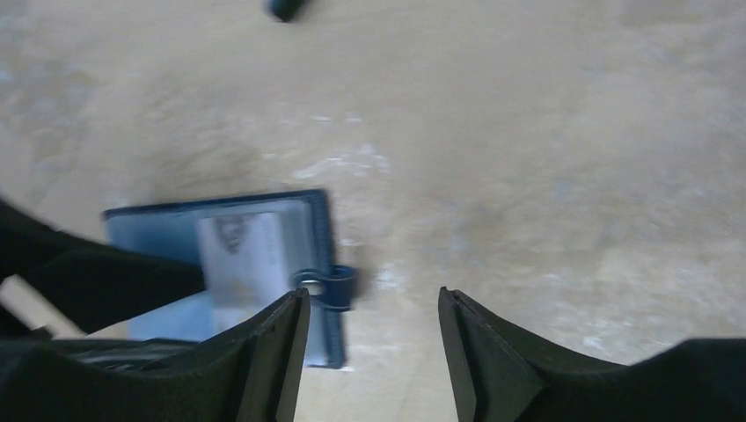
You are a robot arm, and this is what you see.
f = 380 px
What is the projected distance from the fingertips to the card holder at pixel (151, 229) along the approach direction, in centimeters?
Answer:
About 8 cm.
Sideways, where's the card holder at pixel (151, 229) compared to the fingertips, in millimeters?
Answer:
Left by 147 mm.
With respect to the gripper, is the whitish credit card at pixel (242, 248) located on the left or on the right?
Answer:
Left.
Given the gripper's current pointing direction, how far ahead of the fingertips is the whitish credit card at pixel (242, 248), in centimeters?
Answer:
About 6 cm.
